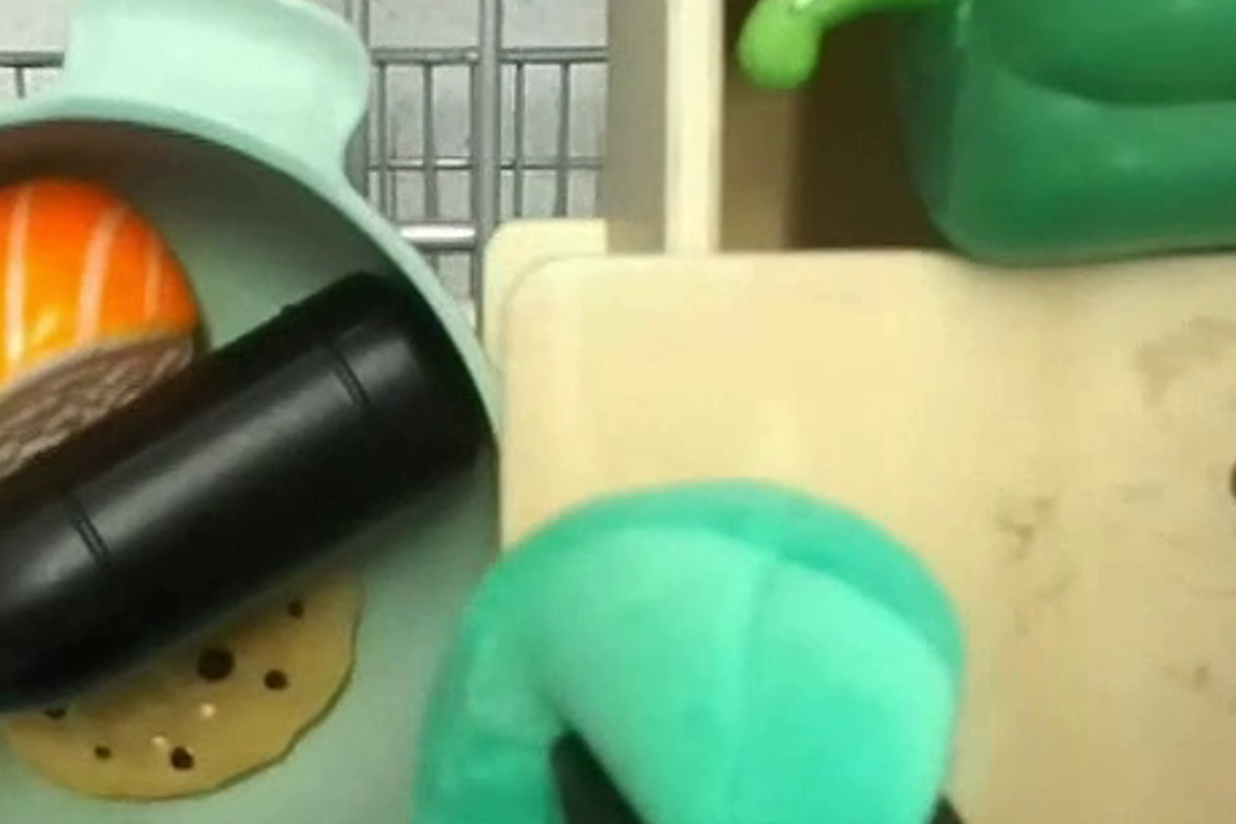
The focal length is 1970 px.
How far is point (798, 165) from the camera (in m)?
0.201
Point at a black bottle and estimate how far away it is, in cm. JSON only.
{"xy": [138, 529], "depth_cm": 25.9}
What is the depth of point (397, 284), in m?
0.261
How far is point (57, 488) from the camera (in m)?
0.261
